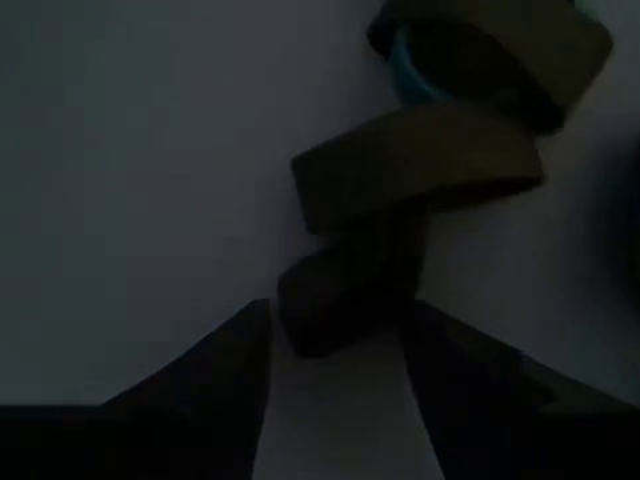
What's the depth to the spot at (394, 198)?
About 0.089 m.
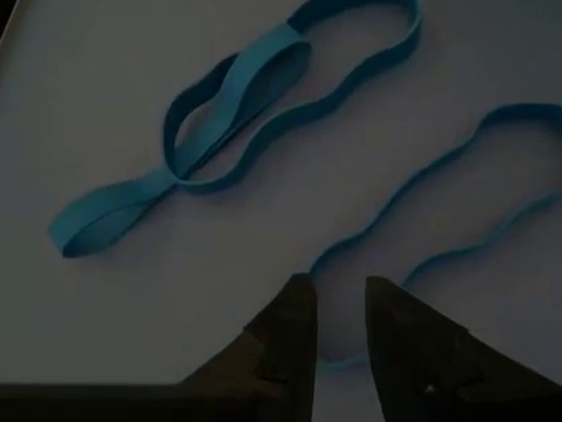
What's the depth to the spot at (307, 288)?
About 0.097 m.
